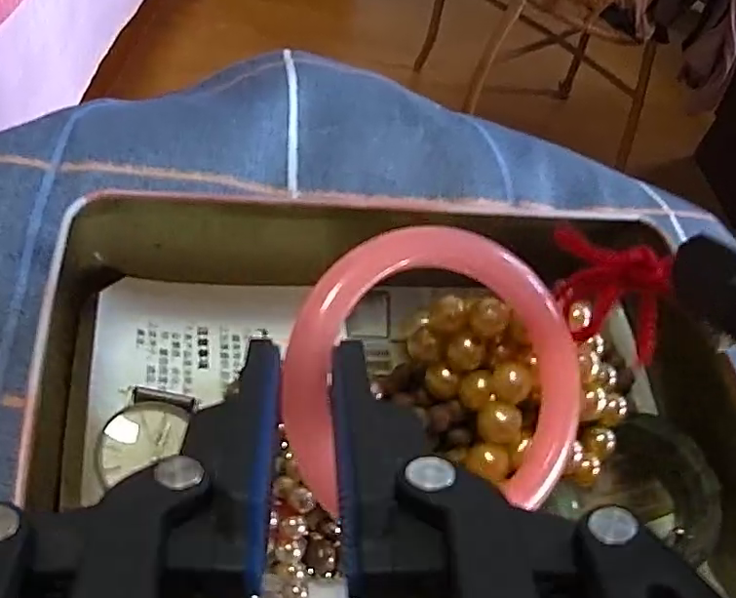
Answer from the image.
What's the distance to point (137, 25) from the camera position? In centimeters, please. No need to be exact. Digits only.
127
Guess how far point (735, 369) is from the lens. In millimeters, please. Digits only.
164
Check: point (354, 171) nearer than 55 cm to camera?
yep
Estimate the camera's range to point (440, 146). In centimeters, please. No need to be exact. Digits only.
25
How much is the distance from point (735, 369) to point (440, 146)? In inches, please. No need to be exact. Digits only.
6
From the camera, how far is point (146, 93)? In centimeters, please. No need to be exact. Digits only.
113
